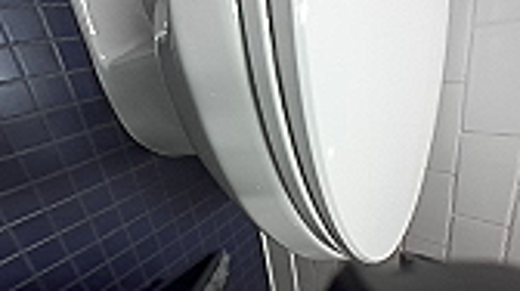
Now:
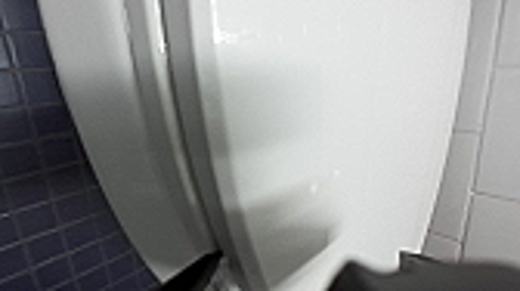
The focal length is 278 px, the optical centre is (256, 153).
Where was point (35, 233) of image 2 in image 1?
[98, 211]
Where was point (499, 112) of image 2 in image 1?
[479, 64]
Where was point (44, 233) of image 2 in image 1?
[105, 210]
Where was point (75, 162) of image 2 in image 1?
[120, 148]
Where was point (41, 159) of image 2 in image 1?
[93, 148]
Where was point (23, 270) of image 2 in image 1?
[93, 242]
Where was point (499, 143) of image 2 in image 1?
[481, 89]
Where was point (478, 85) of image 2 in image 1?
[461, 42]
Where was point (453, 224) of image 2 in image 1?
[447, 161]
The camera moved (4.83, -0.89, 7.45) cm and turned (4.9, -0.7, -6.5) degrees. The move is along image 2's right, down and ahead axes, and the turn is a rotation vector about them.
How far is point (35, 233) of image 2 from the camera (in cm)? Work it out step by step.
Match in image 1: (98, 211)
Lens distortion: small
Without the rotation = (98, 211) rotated by (-4.9, 0.7, 6.5) degrees = (93, 217)
Disparity in x = 93 - 35 = 58 px
Pixels from centre = 93 - 256 = -163 px
Depth = (focal length * move right - pixels from centre * move ahead) / disparity = (278 * 4.83 - (-163) * 7.45) / 58 = (1342.74 - (-1214.35)) / 58 = 2557.09 / 58 = 44.1 cm
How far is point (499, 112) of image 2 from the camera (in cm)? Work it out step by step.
Match in image 1: (479, 64)
Lens distortion: small
Without the rotation = (479, 64) rotated by (-4.9, 0.7, 6.5) degrees = (487, 114)
Disparity in x = 487 - 499 = -12 px
Pixels from centre = 487 - 256 = 231 px
Depth = (focal length * move right - pixels from centre * move ahead) / disparity = (278 * 4.83 - 231 * 7.45) / (-12) = (1342.74 - 1720.95) / (-12) = -378.21 / (-12) = 31.5 cm
